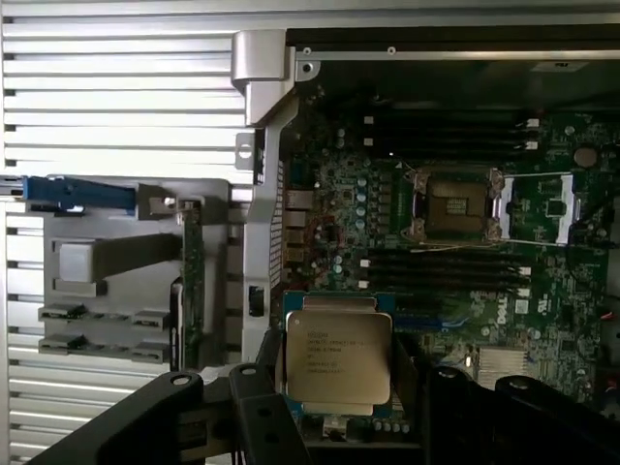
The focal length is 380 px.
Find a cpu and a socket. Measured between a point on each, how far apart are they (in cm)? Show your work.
Cpu: pixel (336, 351), depth ~ 13.6 cm
Socket: pixel (456, 200), depth ~ 36.5 cm
Difference in the image plane ~ 15.2 cm
Depth difference = 36.5 - 13.6 = 22.9 cm
Distance = sqrt(difference in the image plane**2 + depth difference**2) = sqrt(15.2**2 + 22.9**2) = 27.5 cm
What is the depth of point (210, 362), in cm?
40.8
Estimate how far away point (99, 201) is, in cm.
33.2
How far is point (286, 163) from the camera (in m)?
0.35
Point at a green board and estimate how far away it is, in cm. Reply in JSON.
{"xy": [465, 290], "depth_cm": 37.2}
